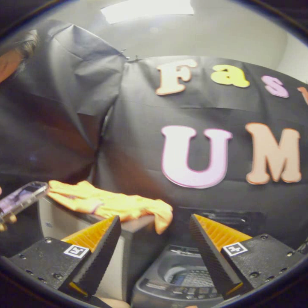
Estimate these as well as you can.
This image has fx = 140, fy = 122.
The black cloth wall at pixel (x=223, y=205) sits 42.8 centimetres from the camera.
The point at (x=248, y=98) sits 50.1 centimetres from the camera.
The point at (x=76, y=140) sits 59.3 centimetres from the camera.
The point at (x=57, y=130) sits 50.5 centimetres from the camera.
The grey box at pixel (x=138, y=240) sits 21.1 centimetres from the camera.
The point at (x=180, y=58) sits 73.4 centimetres from the camera.
